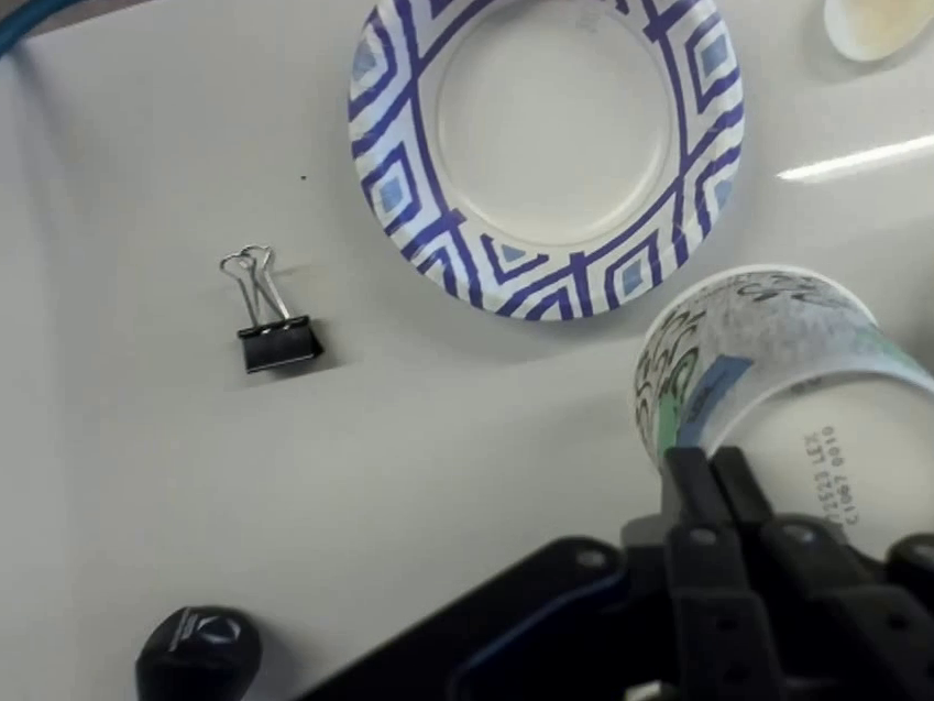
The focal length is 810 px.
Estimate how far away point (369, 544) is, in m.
0.409
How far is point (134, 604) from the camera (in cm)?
42.7
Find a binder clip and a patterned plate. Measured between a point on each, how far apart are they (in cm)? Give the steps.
Binder clip: pixel (281, 342), depth ≈ 36.3 cm
Patterned plate: pixel (545, 111), depth ≈ 33.6 cm
Gap in the image plane ≈ 15.2 cm
Depth gap = 36.3 − 33.6 = 2.7 cm
Distance = √(gap in the image plane² + depth gap²) = √(15.2² + 2.7²) = 15.4 cm
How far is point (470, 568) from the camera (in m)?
0.410
